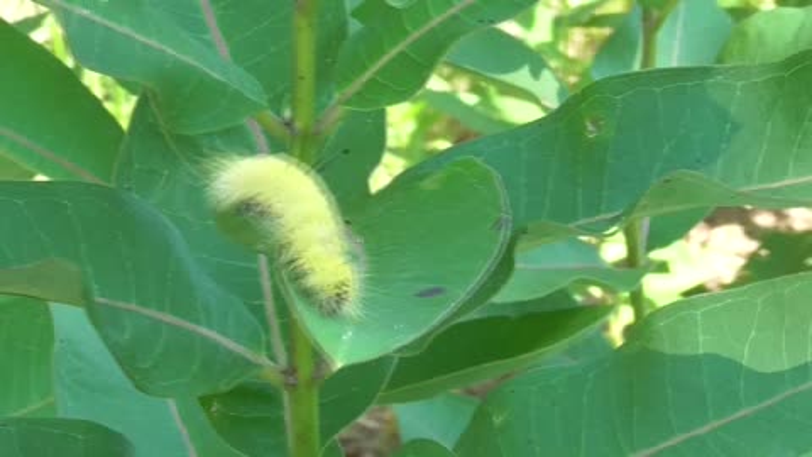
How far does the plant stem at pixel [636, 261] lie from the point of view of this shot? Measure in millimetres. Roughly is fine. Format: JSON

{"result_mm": 752}

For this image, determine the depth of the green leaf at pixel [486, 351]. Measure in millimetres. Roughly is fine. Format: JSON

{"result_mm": 652}

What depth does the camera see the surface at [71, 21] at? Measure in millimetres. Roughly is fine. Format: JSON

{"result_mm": 523}

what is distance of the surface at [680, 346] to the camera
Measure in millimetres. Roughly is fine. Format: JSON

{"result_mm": 600}

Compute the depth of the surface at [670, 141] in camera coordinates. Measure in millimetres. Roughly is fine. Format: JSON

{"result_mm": 569}

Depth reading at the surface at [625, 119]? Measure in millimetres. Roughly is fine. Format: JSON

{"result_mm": 565}

